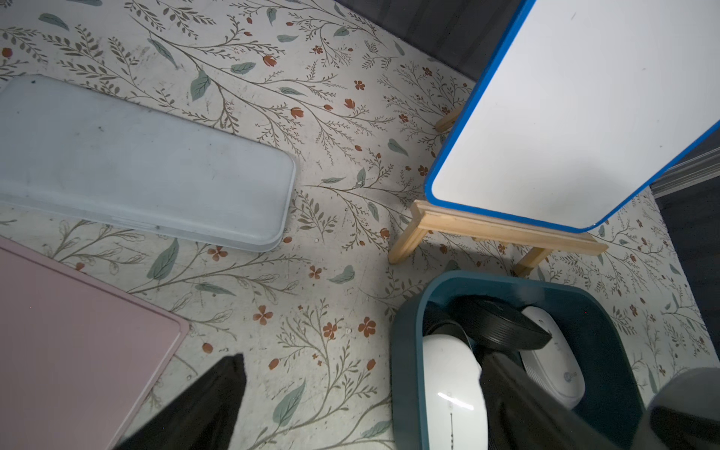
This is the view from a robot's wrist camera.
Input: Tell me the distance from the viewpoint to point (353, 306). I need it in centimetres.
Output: It's about 23.7 cm away.
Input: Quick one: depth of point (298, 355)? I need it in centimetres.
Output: 20.6 cm from the camera.
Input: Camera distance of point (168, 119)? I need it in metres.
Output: I'd estimate 0.206 m.
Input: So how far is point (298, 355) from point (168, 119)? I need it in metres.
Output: About 0.209 m.
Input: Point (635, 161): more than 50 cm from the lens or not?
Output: No
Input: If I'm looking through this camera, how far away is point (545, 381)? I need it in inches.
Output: It's roughly 10.1 in from the lens.
